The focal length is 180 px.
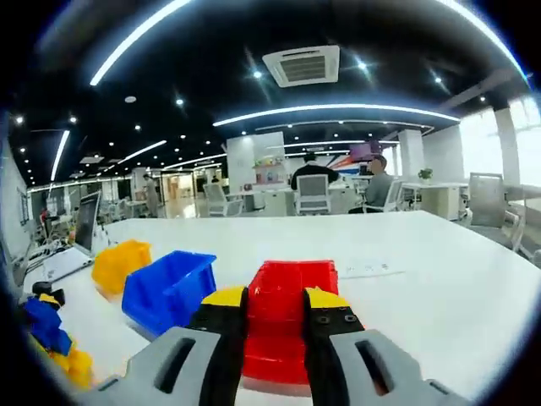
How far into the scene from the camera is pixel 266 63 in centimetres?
171.8

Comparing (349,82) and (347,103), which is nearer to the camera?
(349,82)

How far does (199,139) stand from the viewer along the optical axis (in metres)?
4.68

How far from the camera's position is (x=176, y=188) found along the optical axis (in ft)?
14.93

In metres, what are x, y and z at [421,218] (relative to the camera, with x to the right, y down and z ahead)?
(0.688, 0.065, 0.622)

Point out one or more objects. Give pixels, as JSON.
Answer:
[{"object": "yellow bin", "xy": [121, 263]}, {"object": "blue bin", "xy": [166, 288]}, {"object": "red bin", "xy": [292, 279]}]

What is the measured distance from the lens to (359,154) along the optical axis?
283.8 cm

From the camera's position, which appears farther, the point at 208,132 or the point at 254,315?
the point at 208,132

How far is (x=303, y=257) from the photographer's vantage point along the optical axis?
449 mm

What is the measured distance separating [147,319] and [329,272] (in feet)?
0.88

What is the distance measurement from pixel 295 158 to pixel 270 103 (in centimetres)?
207.8

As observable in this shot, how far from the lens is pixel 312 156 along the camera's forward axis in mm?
2614

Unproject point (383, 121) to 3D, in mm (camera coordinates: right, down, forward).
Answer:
(3196, -2440, 4087)

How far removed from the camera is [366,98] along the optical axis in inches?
117.83

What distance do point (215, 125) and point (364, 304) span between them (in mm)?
4736

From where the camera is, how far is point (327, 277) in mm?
217

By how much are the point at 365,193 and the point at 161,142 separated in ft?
16.88
